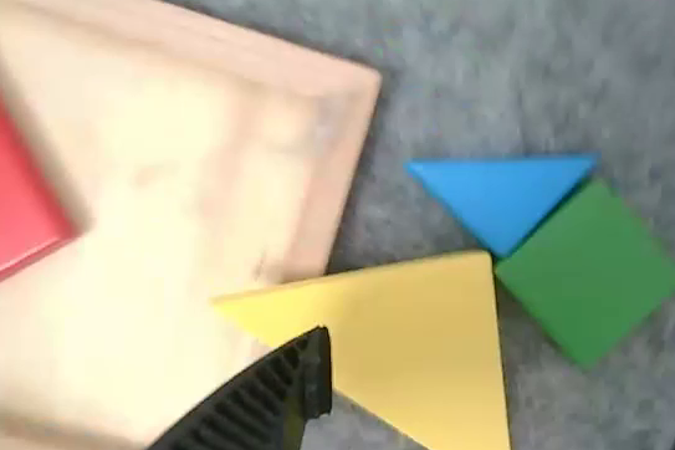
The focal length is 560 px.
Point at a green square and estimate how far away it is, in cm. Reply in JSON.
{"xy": [587, 271], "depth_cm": 14.3}
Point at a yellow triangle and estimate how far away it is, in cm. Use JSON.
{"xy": [425, 346], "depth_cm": 14.3}
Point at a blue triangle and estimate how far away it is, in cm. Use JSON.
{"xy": [506, 188], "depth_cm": 14.1}
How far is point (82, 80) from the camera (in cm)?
14.2
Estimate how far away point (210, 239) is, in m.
0.147
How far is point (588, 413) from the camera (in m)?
0.156
